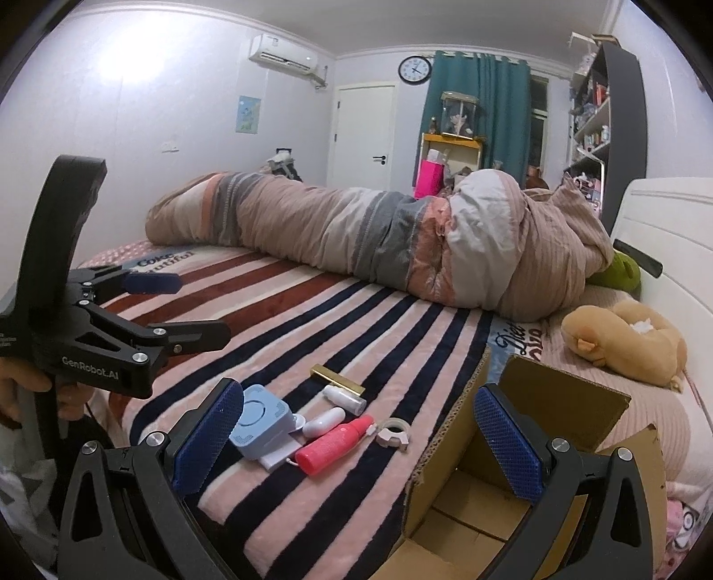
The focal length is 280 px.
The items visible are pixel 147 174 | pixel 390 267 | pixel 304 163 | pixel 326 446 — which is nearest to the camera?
pixel 326 446

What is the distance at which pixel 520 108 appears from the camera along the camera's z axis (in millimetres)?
1859

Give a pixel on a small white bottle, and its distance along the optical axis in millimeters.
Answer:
(350, 399), 356 millimeters

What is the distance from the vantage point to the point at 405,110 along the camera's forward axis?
2572 mm

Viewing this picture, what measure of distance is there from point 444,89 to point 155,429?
3.350 m

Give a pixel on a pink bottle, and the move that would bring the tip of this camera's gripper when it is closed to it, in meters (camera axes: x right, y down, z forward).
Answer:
(334,445), offset (-0.025, 0.119, 0.145)

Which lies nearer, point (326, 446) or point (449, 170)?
point (326, 446)

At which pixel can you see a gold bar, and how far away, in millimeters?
(336, 379), 391 millimeters

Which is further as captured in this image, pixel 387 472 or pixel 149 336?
pixel 387 472

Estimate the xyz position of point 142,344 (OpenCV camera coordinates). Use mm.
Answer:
(-105, 19, 104)

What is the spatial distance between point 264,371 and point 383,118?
333.0cm

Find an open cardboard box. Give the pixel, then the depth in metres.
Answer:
(498, 481), 0.237 metres

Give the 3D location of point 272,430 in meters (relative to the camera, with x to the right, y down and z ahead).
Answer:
(-0.092, 0.138, 0.269)

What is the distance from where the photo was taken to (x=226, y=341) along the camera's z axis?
15.1cm

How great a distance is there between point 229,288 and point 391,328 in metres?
0.398

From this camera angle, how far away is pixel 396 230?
2.151 feet

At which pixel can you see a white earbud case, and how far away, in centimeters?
(323, 420), 30.3 centimeters

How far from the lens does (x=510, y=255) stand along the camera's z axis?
512 mm

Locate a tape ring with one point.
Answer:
(394, 434)

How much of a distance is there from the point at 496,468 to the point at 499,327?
1.423ft

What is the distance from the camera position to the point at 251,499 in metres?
0.217

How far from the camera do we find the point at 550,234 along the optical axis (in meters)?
0.484

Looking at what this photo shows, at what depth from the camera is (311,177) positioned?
10.378ft
